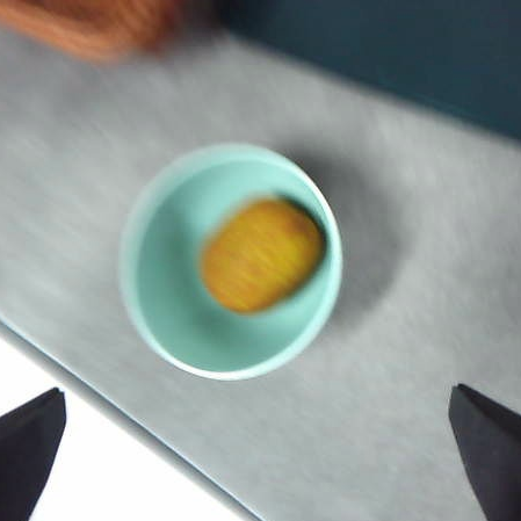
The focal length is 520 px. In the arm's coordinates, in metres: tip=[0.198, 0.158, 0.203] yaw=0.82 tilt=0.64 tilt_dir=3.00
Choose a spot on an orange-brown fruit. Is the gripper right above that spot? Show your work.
Orange-brown fruit: pixel (261, 255)
Where the gripper would land: (385, 375)
Error right in the picture ≈ -0.054 m
Error up in the picture ≈ 0.061 m
Picture right, in the arm's axes = (cos(yaw), sin(yaw)) = (cos(0.82), sin(0.82)) = (0.682, 0.731)
Picture up, in the arm's axes = (-sin(yaw), cos(yaw)) = (-0.731, 0.682)
Move = error right × picture right + error up × picture up = -0.054 × (0.682, 0.731) + 0.061 × (-0.731, 0.682) = (-0.081, 0.002) m
Goal = tip + move = (0.198, 0.158) + (-0.081, 0.002) = (0.117, 0.160) m
Length of the move = √((-0.081)² + 0.002²) = 0.081 m
Lined up (within 0.02 m)? 0.081 ≥ 0.02, so no
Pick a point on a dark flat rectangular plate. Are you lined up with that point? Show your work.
Dark flat rectangular plate: pixel (435, 58)
Where the gripper would land: (385, 375)
Error right in the picture ≈ 0.033 m
Error up in the picture ≈ 0.174 m
Picture right, in the arm's axes = (cos(yaw), sin(yaw)) = (cos(0.82), sin(0.82)) = (0.682, 0.731)
Picture up, in the arm's axes = (-sin(yaw), cos(yaw)) = (-0.731, 0.682)
Move = error right × picture right + error up × picture up = 0.033 × (0.682, 0.731) + 0.174 × (-0.731, 0.682) = (-0.105, 0.143) m
Goal = tip + move = (0.198, 0.158) + (-0.105, 0.143) = (0.093, 0.301) m
Length of the move = √((-0.105)² + 0.143²) = 0.177 m
Lined up (within 0.02 m)? 0.177 ≥ 0.02, so no
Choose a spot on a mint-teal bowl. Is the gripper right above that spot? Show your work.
Mint-teal bowl: pixel (163, 290)
Where the gripper would land: (385, 375)
Error right in the picture ≈ -0.120 m
Error up in the picture ≈ 0.047 m
Picture right, in the arm's axes = (cos(yaw), sin(yaw)) = (cos(0.82), sin(0.82)) = (0.682, 0.731)
Picture up, in the arm's axes = (-sin(yaw), cos(yaw)) = (-0.731, 0.682)
Move = error right × picture right + error up × picture up = -0.120 × (0.682, 0.731) + 0.047 × (-0.731, 0.682) = (-0.116, -0.056) m
Goal = tip + move = (0.198, 0.158) + (-0.116, -0.056) = (0.082, 0.102) m
Length of the move = √((-0.116)² + (-0.056)²) = 0.129 m
Lined up (within 0.02 m)? 0.129 ≥ 0.02, so no
